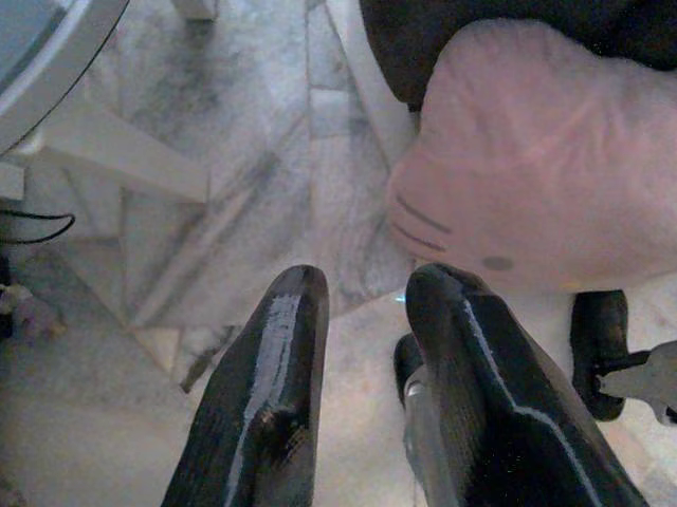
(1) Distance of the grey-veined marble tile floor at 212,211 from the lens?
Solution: 0.639 m
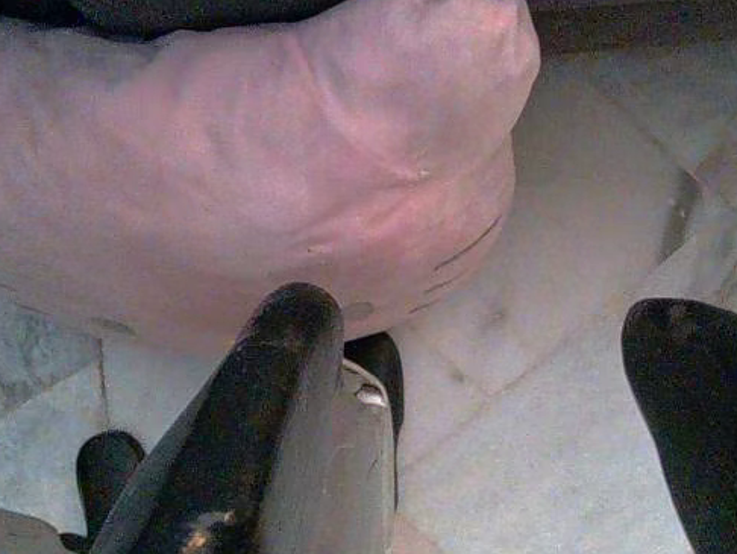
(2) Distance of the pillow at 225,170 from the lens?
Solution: 0.327 m
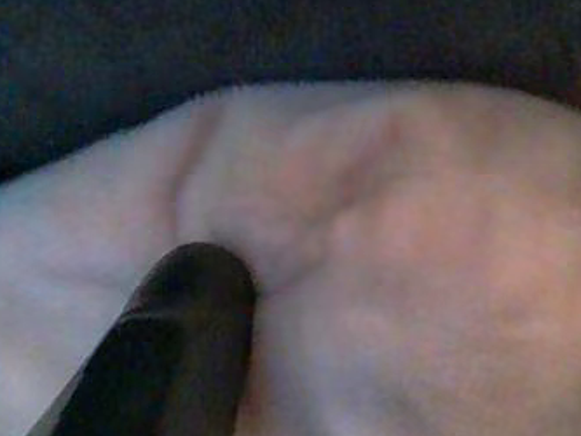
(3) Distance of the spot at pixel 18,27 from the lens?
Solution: 0.104 m
